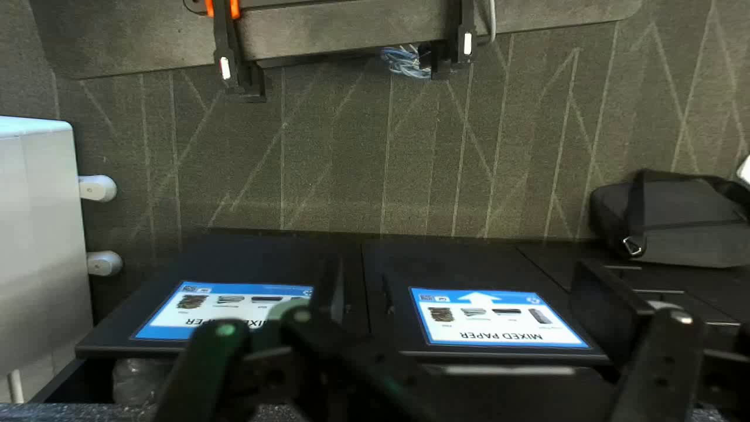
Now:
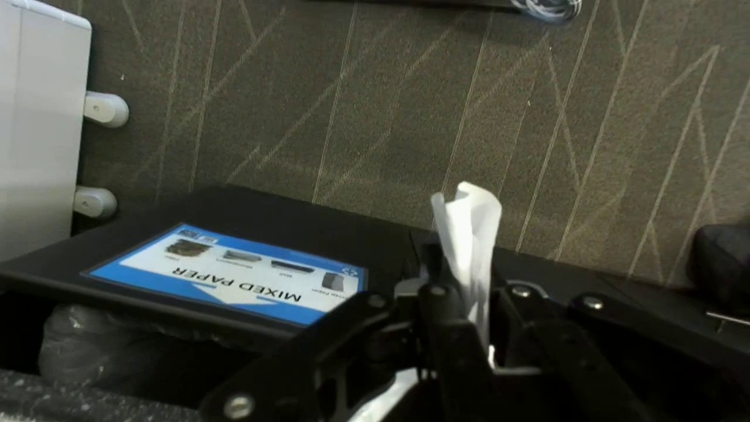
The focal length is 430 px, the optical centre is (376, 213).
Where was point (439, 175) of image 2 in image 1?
[378, 189]
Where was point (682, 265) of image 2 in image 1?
[585, 222]
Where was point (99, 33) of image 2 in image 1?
[78, 128]
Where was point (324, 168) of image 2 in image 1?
[284, 201]
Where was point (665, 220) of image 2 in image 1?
[564, 190]
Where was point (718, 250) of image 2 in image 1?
[604, 208]
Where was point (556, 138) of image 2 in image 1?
[466, 142]
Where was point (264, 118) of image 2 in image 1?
[228, 171]
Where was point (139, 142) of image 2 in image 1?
[130, 209]
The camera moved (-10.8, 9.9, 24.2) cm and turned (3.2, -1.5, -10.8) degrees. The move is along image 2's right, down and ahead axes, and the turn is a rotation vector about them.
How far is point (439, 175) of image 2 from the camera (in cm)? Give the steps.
Same point in image 1: (378, 189)
Lens distortion: small
With the camera's turn undone = (378, 189) rotated by (-3.2, 1.5, 10.8) degrees = (391, 215)
Shift in x = 391 - 439 = -48 px
Pixels from centre = 391 - 376 = 15 px
Depth = (focal length · move right - pixels from centre · move ahead) / shift = (430 · (-10.8) - 15 · 24.2) / (-48) = (-4644 - 363) / (-48) = -5007 / (-48) = 104.3 cm
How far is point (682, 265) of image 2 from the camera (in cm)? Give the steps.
Same point in image 1: (585, 222)
Lens distortion: small
With the camera's turn undone = (585, 222) rotated by (-3.2, 1.5, 10.8) degrees = (592, 287)
Shift in x = 592 - 682 = -90 px
Pixels from centre = 592 - 376 = 216 px
Depth = (focal length · move right - pixels from centre · move ahead) / shift = (430 · (-10.8) - 216 · 24.2) / (-90) = (-4644 - 5227.2) / (-90) = -9871.2 / (-90) = 109.7 cm
